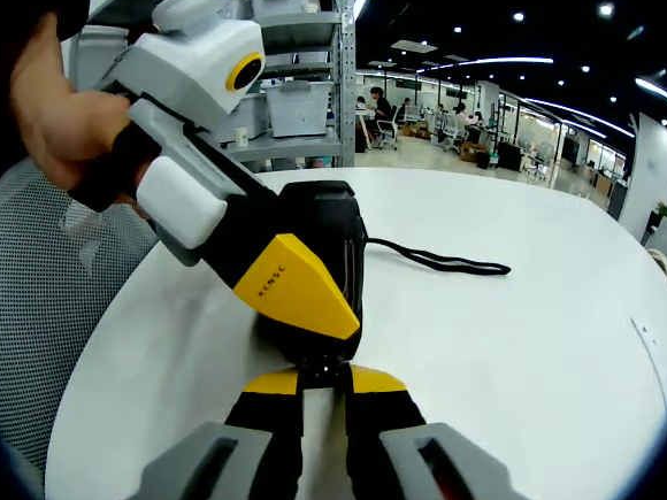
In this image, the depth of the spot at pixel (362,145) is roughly 3834mm.
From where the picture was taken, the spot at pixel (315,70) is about 1753mm away.
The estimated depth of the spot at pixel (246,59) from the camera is 90mm.
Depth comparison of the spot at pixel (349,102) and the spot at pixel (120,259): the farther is the spot at pixel (349,102).
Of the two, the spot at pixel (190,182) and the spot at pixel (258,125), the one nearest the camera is the spot at pixel (190,182).
